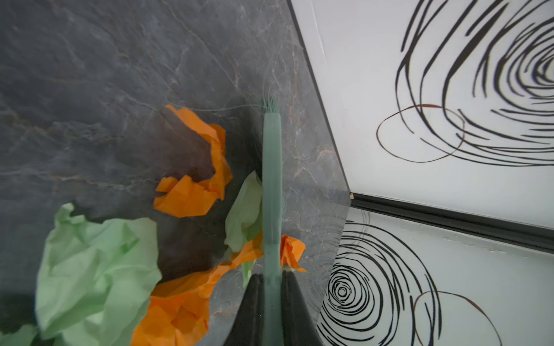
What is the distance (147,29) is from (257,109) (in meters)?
0.098

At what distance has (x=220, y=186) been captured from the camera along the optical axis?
0.122 m

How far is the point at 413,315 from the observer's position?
0.375 m

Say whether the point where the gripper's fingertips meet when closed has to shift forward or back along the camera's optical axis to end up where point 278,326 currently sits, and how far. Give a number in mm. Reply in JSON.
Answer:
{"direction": "back", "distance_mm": 20}

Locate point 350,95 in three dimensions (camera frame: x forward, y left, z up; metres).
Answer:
(0.309, -0.128, 0.115)

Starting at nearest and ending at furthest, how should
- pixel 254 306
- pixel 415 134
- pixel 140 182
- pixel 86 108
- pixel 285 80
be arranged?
pixel 254 306
pixel 86 108
pixel 140 182
pixel 285 80
pixel 415 134

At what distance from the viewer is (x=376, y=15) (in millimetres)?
220

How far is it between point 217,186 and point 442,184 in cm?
44.3

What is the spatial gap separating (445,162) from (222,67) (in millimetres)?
388

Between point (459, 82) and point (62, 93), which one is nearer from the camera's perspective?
point (62, 93)

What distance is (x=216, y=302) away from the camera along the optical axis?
0.565ft

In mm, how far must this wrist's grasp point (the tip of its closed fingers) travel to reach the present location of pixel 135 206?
87

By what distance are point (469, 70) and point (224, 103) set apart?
0.282 meters

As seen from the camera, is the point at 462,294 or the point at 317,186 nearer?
the point at 317,186

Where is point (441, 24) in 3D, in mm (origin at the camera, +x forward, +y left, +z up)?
(205, -181, 147)

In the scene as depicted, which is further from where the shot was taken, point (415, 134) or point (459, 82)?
point (415, 134)

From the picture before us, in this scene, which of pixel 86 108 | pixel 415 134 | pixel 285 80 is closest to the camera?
pixel 86 108

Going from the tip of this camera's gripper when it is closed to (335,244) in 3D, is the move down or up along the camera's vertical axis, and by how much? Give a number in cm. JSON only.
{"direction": "down", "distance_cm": 9.6}

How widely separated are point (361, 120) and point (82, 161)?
35.9 centimetres

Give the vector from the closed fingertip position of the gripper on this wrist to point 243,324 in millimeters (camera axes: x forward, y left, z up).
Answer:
(-31, 8, 4)

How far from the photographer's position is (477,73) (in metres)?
0.223

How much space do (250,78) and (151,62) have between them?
0.084m

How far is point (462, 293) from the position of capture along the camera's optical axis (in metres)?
0.362

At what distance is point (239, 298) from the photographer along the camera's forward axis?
0.196 metres

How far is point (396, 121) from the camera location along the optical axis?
0.311 metres

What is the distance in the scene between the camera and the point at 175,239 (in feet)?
0.448

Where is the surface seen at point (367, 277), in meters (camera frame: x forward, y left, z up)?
(0.441, -0.222, -0.225)
